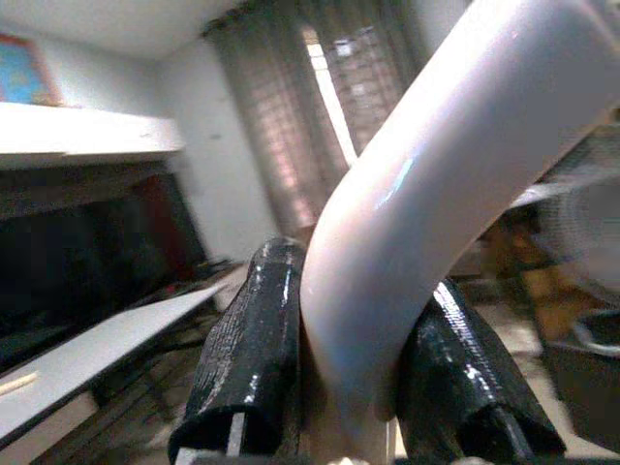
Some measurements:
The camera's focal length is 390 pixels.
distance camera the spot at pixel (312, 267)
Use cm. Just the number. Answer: 6.5
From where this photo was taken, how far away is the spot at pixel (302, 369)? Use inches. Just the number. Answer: 2.6
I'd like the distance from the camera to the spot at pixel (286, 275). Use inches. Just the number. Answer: 2.7
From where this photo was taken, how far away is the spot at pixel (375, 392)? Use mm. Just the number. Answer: 65
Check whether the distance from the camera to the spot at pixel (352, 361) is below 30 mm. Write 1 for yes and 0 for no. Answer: 0
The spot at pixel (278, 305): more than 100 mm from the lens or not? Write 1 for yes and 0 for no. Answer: 0
